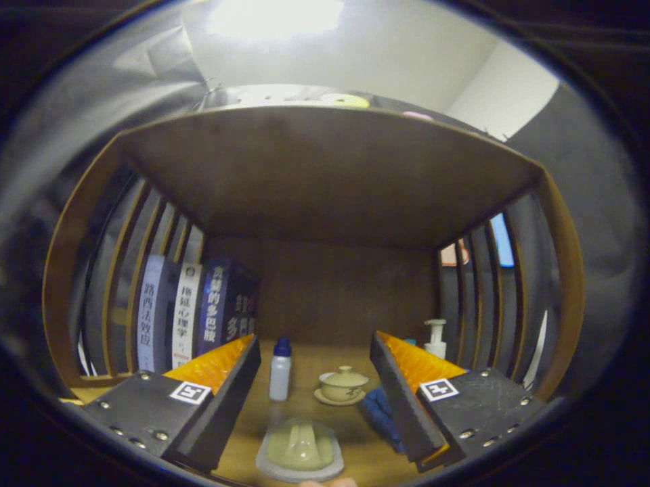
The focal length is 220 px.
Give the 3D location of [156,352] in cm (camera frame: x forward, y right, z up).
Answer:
(20.4, -23.5, -17.3)

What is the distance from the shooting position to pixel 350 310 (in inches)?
16.46

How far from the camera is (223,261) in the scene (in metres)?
0.287

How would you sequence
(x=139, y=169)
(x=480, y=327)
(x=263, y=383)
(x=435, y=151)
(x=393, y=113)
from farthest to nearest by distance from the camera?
(x=263, y=383) > (x=480, y=327) > (x=139, y=169) > (x=435, y=151) > (x=393, y=113)

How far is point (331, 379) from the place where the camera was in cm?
28.9

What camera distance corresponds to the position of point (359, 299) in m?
0.429

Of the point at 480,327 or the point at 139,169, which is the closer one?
the point at 139,169

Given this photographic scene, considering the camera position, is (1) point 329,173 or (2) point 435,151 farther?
(1) point 329,173

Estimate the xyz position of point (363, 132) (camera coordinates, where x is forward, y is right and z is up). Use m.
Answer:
(0.188, 0.038, 0.123)

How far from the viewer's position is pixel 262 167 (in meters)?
0.247

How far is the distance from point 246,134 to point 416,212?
27.1cm

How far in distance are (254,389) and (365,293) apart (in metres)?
0.312

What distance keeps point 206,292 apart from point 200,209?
18.2 cm

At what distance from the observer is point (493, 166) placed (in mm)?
192

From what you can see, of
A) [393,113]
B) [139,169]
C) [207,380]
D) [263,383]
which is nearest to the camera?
[207,380]

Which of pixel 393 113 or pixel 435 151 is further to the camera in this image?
pixel 435 151

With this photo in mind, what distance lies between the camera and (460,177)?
229 millimetres

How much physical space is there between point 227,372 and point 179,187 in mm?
314

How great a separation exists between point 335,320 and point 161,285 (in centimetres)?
31.8

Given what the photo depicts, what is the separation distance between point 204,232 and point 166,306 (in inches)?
9.48

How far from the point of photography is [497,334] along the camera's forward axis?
0.223 m

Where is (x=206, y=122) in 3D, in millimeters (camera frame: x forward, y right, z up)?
(169, -118, 143)

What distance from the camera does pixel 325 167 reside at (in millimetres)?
245
